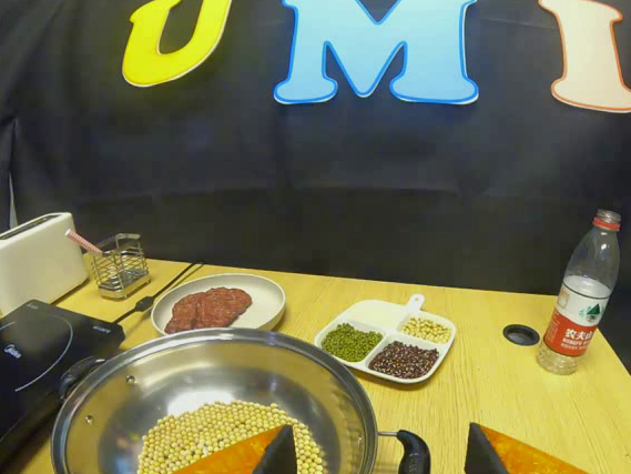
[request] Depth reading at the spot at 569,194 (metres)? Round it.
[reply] 0.51 m
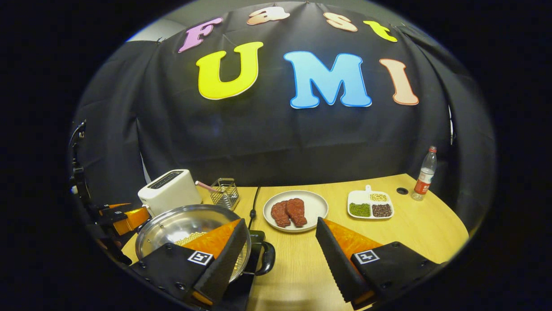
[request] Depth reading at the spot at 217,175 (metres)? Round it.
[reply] 0.69 m
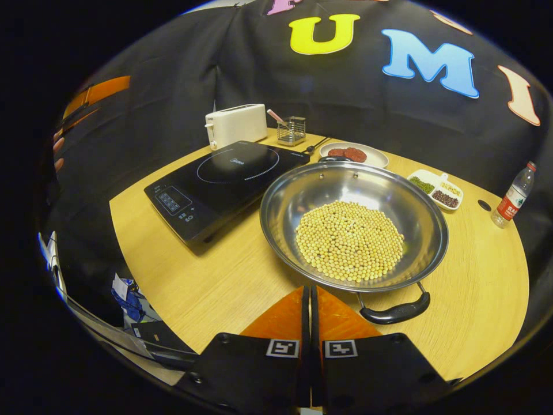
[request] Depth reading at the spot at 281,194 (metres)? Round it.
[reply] 0.28 m
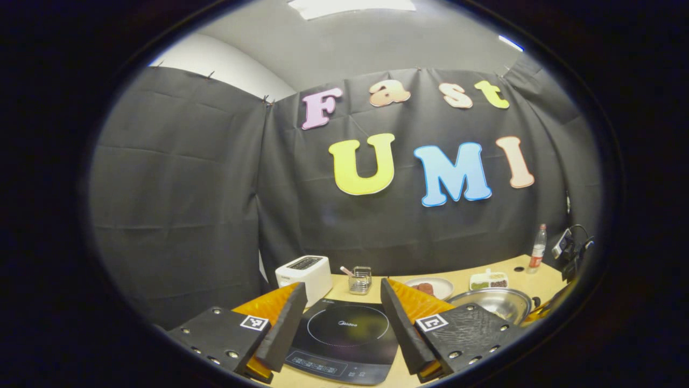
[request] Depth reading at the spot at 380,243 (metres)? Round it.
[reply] 0.80 m
